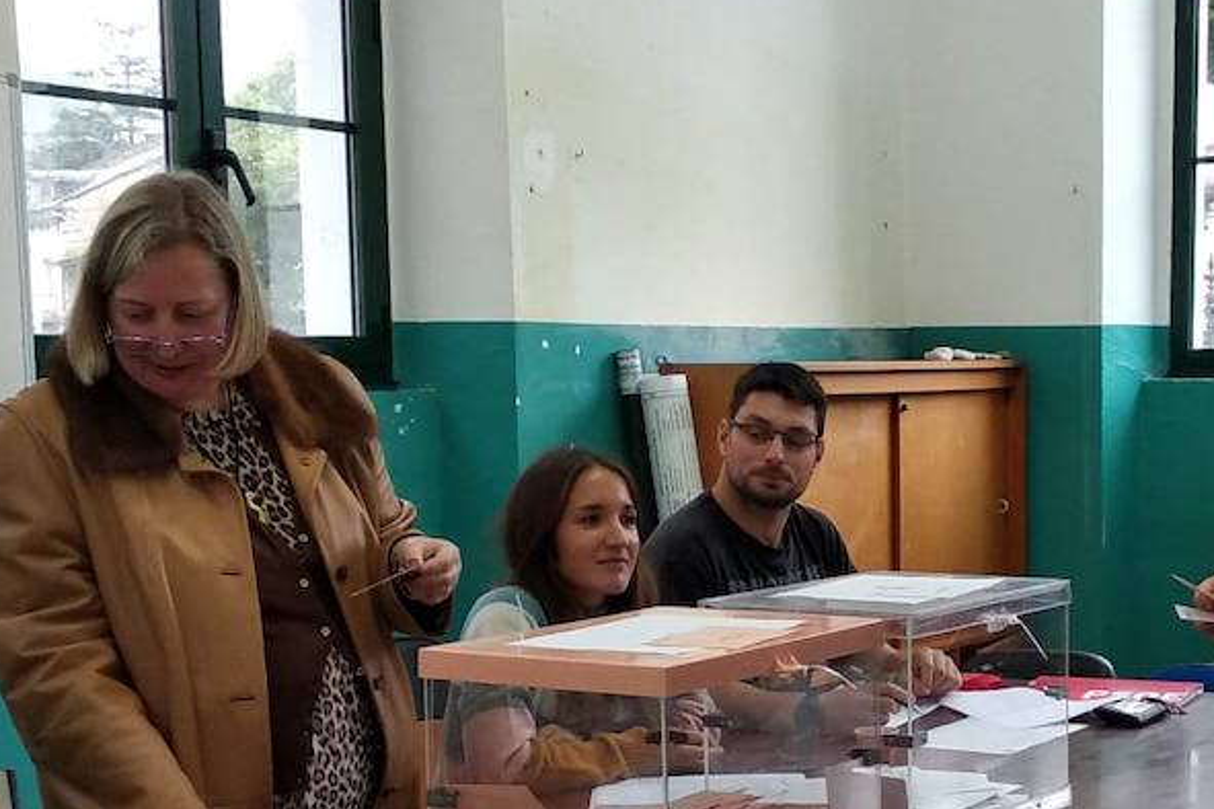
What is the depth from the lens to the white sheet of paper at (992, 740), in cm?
267.0
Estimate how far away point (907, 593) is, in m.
2.543
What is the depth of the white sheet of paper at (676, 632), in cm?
206.1
